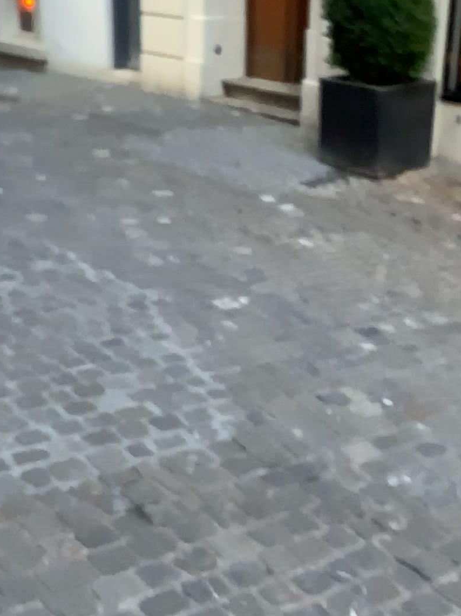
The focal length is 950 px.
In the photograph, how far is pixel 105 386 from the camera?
310 centimetres

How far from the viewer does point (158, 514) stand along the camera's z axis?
2422mm

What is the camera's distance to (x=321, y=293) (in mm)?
4192

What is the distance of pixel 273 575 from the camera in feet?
7.27

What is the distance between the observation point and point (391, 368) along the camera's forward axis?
349 cm

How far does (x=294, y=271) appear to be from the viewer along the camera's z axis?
14.6 ft

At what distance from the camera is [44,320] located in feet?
11.8

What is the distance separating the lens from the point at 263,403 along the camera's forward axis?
3.11 metres

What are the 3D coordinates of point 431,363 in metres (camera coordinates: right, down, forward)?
(0.76, 0.21, 3.57)

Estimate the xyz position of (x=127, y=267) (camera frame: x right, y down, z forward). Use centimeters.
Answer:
(-46, -18, 428)

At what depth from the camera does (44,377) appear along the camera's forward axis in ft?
10.2

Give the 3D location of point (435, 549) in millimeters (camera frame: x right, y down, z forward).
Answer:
(517, 608, 2376)
